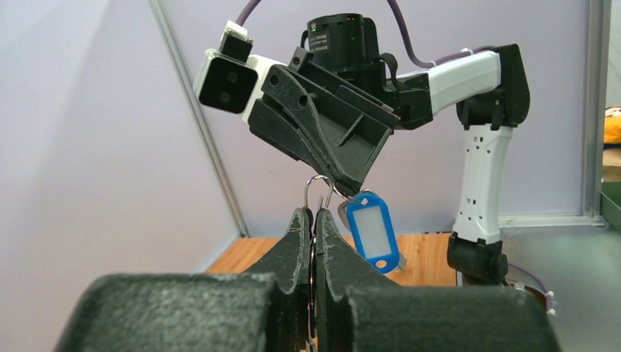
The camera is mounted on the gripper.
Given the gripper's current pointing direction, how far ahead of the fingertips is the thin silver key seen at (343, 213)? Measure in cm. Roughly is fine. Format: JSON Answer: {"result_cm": 1}
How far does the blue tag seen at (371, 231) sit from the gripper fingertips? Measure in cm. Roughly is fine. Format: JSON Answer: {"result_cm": 3}
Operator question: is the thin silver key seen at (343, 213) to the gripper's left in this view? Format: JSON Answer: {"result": false}
